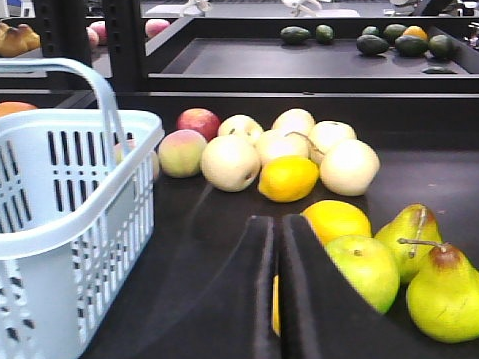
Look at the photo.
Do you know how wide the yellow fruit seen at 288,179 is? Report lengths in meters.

0.082 m

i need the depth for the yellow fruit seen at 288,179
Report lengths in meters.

0.673 m

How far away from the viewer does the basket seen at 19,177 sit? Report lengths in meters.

0.607 m

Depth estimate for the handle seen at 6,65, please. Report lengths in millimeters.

433 mm

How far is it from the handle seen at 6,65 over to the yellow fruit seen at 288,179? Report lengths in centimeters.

36.9 cm

